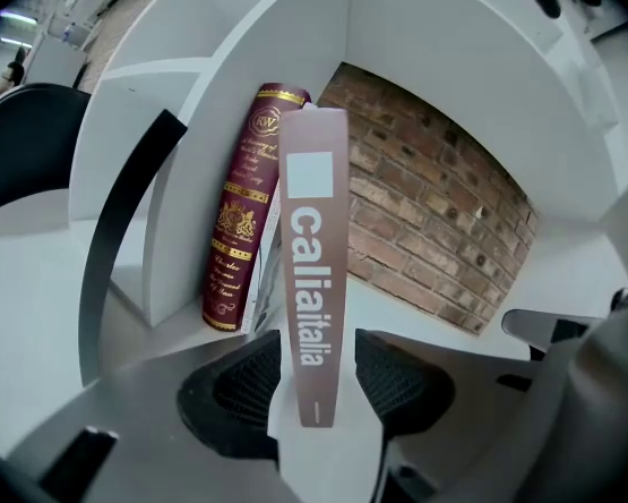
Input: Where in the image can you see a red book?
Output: (240, 227)
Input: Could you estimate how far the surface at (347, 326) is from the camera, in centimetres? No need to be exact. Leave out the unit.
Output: 28
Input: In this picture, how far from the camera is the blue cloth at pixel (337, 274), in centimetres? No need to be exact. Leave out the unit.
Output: not in this picture
